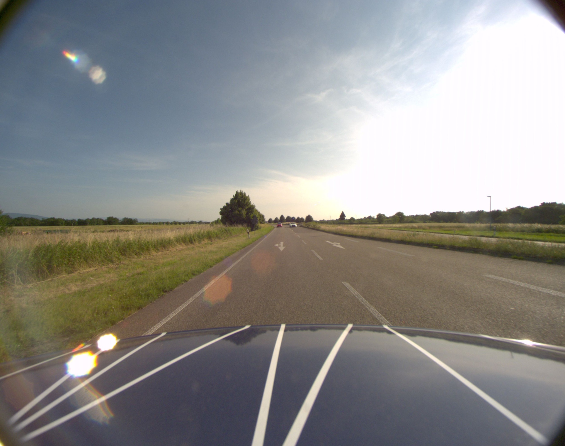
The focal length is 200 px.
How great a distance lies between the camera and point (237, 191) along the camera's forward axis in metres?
45.3

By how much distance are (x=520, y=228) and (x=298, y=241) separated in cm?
2797

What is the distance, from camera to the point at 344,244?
45.7 ft

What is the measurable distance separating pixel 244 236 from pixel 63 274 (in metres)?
17.7

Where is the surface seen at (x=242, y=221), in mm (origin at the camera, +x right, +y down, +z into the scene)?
(-8731, -737, 41989)

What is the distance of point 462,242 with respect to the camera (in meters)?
10.1

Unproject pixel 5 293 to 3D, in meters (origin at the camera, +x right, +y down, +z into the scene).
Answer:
(-7.40, 1.80, 5.27)

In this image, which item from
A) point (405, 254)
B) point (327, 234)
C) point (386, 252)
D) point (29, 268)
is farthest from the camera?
point (327, 234)

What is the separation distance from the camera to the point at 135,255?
32.2 ft

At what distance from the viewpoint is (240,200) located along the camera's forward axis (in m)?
44.2

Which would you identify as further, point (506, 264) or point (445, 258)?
point (445, 258)

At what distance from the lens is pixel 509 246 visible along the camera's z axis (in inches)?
324

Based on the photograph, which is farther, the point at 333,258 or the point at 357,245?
the point at 357,245

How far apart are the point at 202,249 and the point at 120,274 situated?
6.65m

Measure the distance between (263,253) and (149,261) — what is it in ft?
18.4

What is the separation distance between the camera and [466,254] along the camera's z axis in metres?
8.68

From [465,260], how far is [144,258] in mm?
14346

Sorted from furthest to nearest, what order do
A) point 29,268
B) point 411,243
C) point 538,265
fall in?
point 411,243, point 538,265, point 29,268

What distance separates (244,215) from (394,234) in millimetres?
31124

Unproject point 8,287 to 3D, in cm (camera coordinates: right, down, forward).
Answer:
(-745, 168, 538)

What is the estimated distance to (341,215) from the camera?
2284cm

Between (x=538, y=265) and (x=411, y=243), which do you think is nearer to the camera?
(x=538, y=265)

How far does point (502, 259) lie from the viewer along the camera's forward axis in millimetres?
7453
